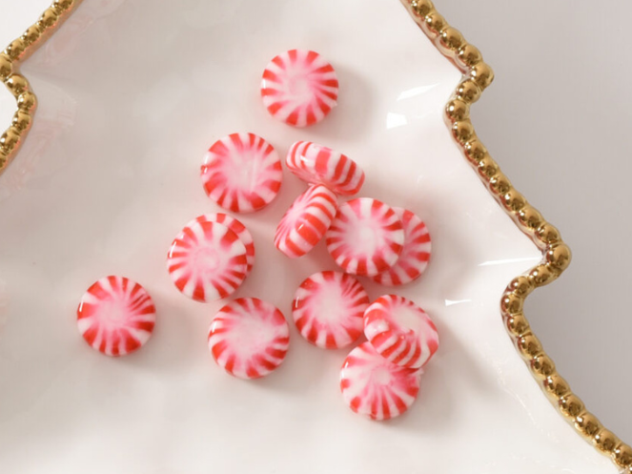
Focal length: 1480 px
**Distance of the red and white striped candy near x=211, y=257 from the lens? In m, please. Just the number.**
0.449

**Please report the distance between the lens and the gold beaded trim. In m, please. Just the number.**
0.441

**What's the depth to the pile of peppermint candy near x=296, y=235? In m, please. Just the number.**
0.445

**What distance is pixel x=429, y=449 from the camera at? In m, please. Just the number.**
0.440

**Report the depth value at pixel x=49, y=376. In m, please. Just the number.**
0.447

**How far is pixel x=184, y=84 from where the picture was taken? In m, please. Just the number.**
0.471

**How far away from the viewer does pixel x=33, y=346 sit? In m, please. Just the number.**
0.446

